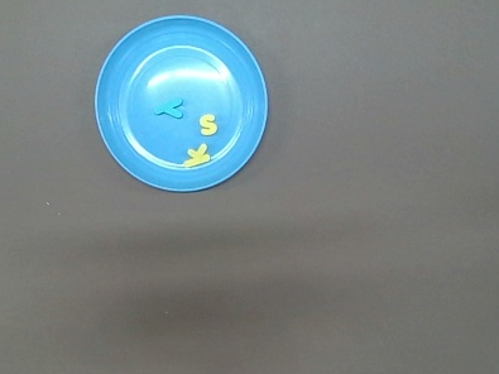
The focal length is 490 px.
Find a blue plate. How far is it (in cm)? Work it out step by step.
Location: (140, 138)
Endpoints: (181, 17), (181, 191)
Size in the image = 191 - 17 = 174 px
Actual size ≈ 19.8 cm
Depth = focal length × actual size / size in the image = 490 × 19.8 / 174 = 55.8 cm
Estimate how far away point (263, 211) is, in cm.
61.1
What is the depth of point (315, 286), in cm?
62.9
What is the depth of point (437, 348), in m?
0.645
